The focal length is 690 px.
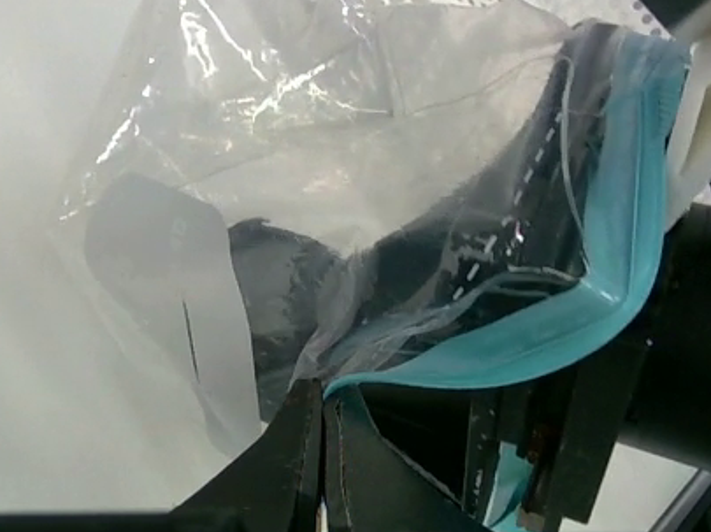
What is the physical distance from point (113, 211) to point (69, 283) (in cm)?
4.0

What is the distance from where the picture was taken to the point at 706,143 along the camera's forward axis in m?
0.123

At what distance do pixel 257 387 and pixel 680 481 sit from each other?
1.225ft

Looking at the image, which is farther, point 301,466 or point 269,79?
point 269,79

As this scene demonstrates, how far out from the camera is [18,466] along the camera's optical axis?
0.809 ft

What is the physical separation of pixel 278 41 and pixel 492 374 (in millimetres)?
293

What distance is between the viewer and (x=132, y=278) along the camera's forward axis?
0.293m

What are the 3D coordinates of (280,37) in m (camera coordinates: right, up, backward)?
(-0.041, 0.122, -0.374)

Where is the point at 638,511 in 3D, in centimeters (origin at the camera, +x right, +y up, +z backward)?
(17.5, -15.2, -42.3)

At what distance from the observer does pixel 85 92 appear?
0.316 metres

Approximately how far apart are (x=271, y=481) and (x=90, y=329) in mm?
217

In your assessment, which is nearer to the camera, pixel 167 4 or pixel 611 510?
pixel 167 4

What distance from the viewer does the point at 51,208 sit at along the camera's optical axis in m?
0.288

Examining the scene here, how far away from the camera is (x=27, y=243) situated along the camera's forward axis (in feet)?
0.911

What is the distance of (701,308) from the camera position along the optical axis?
14.3cm

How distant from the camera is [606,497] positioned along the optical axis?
16.22 inches

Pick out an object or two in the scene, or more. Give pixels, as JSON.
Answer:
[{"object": "clear zip-top bag", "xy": [329, 151]}]

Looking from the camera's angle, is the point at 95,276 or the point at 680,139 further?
the point at 95,276
